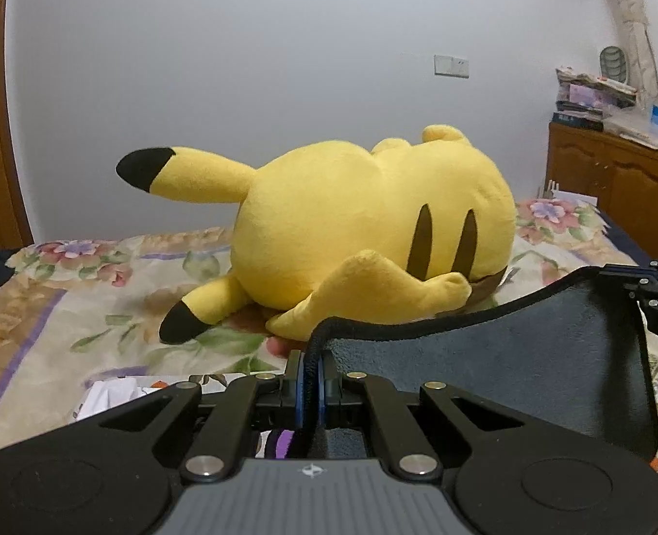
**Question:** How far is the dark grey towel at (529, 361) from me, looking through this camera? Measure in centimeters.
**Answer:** Its depth is about 21.3 cm.

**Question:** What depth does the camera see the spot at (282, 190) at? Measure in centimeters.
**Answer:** The spot at (282, 190) sits about 39.4 cm away.

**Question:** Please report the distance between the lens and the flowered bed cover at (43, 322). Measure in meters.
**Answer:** It's 0.406 m away.

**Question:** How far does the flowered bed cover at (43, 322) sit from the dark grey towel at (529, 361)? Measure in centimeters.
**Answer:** Roughly 58.8 cm.

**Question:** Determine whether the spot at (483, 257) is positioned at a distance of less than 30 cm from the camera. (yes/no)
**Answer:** no

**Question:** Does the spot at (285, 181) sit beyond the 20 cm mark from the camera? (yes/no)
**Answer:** yes

